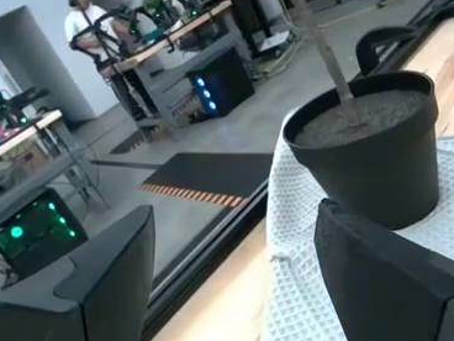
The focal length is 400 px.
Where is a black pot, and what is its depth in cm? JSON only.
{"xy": [373, 172], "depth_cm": 29.7}
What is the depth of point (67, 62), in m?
5.052
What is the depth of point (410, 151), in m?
0.288
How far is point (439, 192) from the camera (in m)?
0.336
